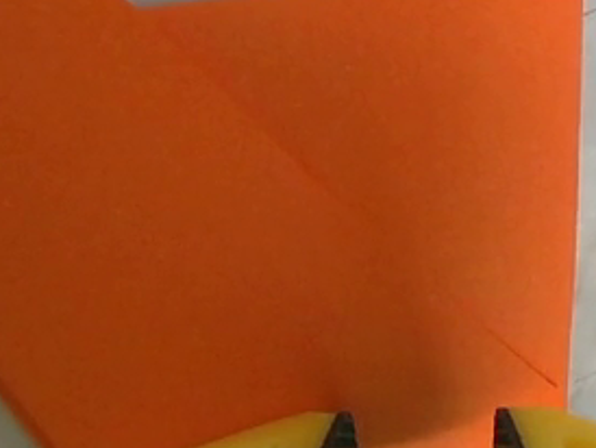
**Report the point-to-point distance between the spot at pixel (172,268) and the spot at pixel (246,16). I need it in centimeters. Digits only.**
2.3

**Checking: how far is the spot at pixel (279,420) from my camera right now? I need it in centimeters. Digits only.**
8.8

**How much distance separates the camera from the spot at pixel (423,129)? I need it in centimeters. Digits only.**
8.6

**How distant is the spot at pixel (444,266) from the spot at pixel (222,125)? I need it in centimeters. Digits only.**
3.2

**For this image, determine the depth of the spot at pixel (172,268). I need it in centimeters. Digits only.**
7.7

**Along the viewing direction, how far away is the spot at pixel (79,192)? I need it in centimeters. Digits only.**
7.0

**What's the camera depth reading for the spot at pixel (444,266)? I need it in centimeters. Digits only.**
9.4

**is the spot at pixel (222,125) further away than 12 cm from cam
Write 1 for yes and 0 for no.**
0

